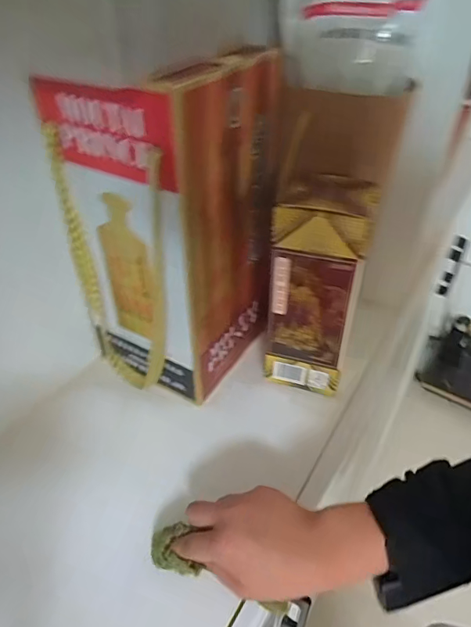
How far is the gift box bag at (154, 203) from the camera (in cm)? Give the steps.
Edge pixels: (197, 63), (199, 404)
Real span ≈ 34.7 cm
Span in the image = √((199 − 197)² + (404 − 63)²) = 341 px
Focal length ≈ 450 px
Depth = focal length × real span ÷ span in the image = 450 × 34.7 ÷ 341 = 45.8 cm
